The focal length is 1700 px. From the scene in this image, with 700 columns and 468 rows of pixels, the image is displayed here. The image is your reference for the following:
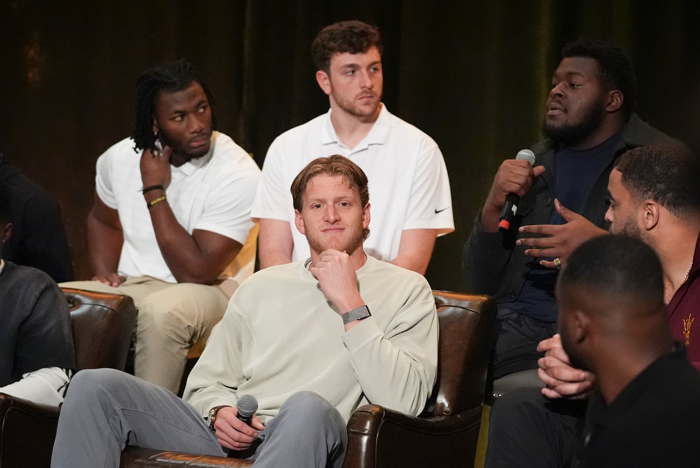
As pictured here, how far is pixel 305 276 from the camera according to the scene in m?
5.18

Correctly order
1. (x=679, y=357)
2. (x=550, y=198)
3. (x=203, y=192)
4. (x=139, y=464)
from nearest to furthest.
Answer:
1. (x=679, y=357)
2. (x=139, y=464)
3. (x=550, y=198)
4. (x=203, y=192)

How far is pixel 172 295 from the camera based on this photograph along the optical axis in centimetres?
672

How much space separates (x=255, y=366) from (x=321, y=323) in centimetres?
23

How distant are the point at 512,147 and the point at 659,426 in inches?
198

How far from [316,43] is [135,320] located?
159 cm

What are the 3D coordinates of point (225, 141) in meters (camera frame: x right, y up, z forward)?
(-0.56, 0.41, 7.59)

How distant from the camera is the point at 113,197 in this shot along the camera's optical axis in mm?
7859

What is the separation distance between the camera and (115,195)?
303 inches

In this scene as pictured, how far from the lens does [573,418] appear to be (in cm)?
430

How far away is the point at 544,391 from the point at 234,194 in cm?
319

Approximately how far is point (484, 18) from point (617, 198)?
3176mm

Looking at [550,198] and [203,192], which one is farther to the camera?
[203,192]

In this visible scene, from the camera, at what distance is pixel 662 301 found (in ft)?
10.7

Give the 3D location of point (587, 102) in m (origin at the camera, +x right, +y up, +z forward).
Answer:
(0.88, 0.49, 6.30)

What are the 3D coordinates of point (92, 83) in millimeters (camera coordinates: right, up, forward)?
(-1477, 863, 9766)

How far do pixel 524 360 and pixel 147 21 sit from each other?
439 cm

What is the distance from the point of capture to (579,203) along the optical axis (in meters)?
6.14

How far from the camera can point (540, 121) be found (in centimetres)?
777

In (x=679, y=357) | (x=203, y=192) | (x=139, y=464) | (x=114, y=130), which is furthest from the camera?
(x=114, y=130)

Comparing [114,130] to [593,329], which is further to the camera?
[114,130]

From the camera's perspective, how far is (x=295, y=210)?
17.5ft

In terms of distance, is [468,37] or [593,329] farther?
[468,37]
